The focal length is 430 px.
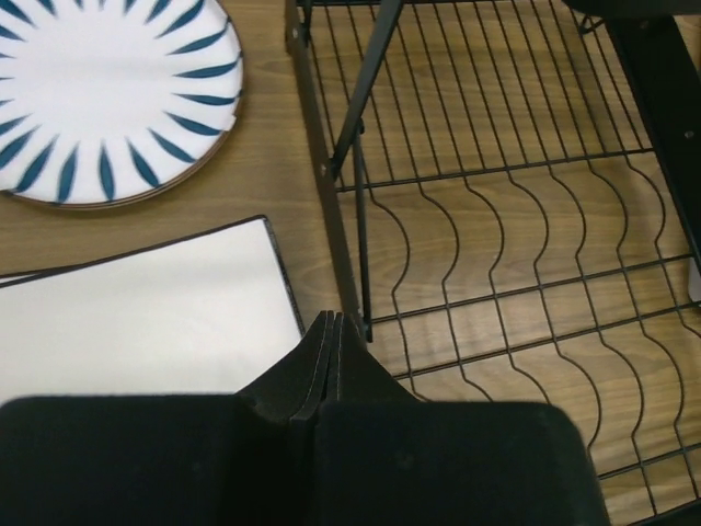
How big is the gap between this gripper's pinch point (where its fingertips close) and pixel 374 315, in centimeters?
14.6

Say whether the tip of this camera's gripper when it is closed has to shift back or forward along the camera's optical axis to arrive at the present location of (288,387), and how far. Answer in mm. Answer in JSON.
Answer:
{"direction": "back", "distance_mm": 66}

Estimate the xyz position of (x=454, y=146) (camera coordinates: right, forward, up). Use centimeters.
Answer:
(7.6, 32.2, 9.2)

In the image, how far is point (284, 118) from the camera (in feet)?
1.037

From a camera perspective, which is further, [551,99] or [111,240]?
[551,99]

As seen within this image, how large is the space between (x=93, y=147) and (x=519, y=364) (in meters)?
0.321

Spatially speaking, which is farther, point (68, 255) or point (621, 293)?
point (621, 293)

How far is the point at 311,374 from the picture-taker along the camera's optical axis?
90 mm

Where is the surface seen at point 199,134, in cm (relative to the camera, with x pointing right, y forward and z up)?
(-10.4, 29.0, 9.1)

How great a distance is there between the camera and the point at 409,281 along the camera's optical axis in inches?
11.97

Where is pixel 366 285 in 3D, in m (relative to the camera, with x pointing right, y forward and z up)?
(0.008, 0.268, -0.011)

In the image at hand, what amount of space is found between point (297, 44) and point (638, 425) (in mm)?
347

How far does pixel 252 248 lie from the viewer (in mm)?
264

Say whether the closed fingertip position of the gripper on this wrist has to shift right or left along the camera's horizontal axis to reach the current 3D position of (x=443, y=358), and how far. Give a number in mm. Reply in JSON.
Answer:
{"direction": "right", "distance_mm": 68}

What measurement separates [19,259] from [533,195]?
35.2 cm

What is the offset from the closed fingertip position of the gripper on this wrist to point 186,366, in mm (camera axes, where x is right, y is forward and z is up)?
(-85, 86, -35)

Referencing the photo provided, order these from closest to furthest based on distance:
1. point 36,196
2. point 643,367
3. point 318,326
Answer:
point 318,326 < point 36,196 < point 643,367

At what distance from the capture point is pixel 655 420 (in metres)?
0.294

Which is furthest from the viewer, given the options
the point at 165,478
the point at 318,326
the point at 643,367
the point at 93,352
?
the point at 643,367

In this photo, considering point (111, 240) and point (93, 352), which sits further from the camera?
point (111, 240)

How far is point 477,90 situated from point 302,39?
0.150 m

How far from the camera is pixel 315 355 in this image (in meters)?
0.102

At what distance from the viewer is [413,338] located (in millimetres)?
296

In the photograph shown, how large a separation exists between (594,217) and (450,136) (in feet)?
0.412

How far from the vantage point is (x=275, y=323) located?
257 millimetres

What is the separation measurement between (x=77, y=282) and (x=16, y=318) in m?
0.033

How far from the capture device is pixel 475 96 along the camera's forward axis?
13.40 inches
